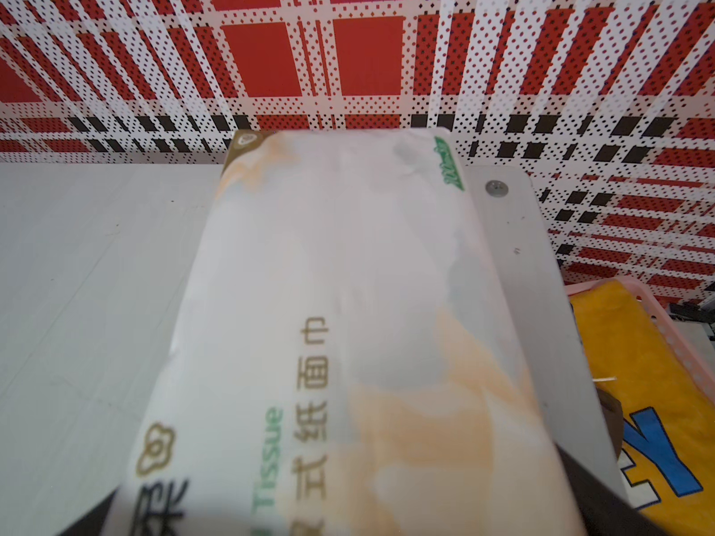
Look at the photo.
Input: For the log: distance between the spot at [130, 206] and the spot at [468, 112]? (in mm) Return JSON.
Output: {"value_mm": 336}
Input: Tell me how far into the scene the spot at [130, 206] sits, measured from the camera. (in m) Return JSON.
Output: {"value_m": 0.193}
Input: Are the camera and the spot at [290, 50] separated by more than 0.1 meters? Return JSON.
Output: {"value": true}
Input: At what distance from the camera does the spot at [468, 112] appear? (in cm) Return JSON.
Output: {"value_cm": 33.9}
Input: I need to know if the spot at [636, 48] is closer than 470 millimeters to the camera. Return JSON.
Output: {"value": true}
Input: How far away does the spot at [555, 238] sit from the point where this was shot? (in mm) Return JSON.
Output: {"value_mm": 474}
